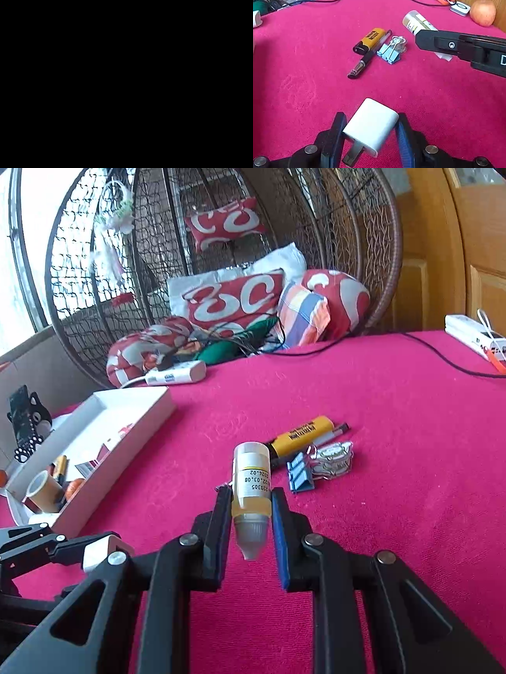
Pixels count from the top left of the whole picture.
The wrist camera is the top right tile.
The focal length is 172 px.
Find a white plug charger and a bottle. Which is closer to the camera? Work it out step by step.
White plug charger: at (371, 127), depth ≈ 9.8 cm
Bottle: at (416, 23), depth ≈ 15.7 cm
Depths: 9.8 < 15.7
Closer to the camera: white plug charger
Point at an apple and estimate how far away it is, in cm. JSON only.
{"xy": [482, 11], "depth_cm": 38.9}
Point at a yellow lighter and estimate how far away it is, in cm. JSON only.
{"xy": [369, 39], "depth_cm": 28.2}
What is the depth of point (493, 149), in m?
0.16
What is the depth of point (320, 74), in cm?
23.3
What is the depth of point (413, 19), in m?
0.16
